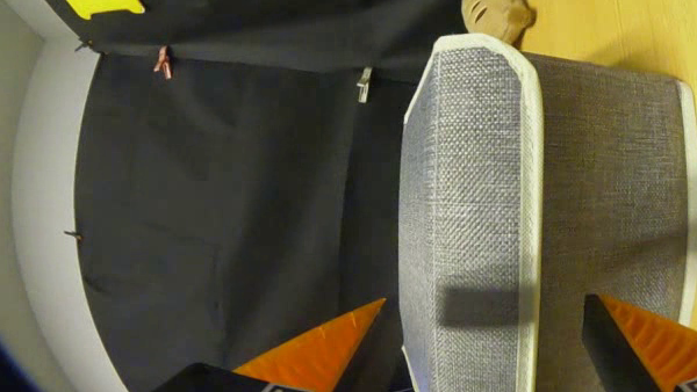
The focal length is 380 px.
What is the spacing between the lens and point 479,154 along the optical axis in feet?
0.523

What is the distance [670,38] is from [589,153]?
0.148 metres

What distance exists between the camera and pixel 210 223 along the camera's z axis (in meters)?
1.245

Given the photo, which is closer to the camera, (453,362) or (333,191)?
(453,362)

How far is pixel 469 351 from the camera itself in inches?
6.42

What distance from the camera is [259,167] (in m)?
1.193

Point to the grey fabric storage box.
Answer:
(543, 239)

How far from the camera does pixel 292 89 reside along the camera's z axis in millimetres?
1158

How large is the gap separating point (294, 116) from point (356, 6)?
437 mm

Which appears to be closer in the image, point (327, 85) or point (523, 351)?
point (523, 351)

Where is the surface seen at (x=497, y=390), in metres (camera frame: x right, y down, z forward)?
(0.062, 0.115, 0.158)

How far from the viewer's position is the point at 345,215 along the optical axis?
1.132 metres

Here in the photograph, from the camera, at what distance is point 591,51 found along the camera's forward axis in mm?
284

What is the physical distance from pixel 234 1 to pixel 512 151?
0.973 meters

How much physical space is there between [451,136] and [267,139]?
107.6cm

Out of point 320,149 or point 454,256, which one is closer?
point 454,256

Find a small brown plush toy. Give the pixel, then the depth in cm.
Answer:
(495, 7), 42.2 cm

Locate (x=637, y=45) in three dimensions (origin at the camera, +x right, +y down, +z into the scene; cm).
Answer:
(22.4, -13.9, 21.7)

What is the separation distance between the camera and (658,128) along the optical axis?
0.535 feet
